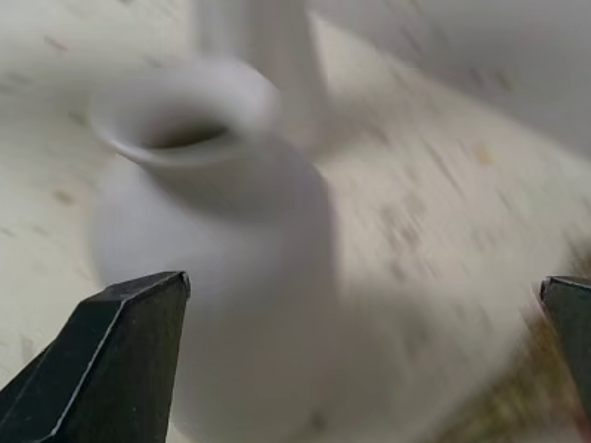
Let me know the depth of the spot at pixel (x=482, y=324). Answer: 0.266 metres.
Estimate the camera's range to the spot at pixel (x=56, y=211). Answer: 0.333 metres.
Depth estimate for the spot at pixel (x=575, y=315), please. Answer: 0.092 metres.
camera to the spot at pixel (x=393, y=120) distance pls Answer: 0.379 metres.
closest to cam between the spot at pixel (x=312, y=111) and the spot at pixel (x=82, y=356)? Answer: The spot at pixel (x=82, y=356).
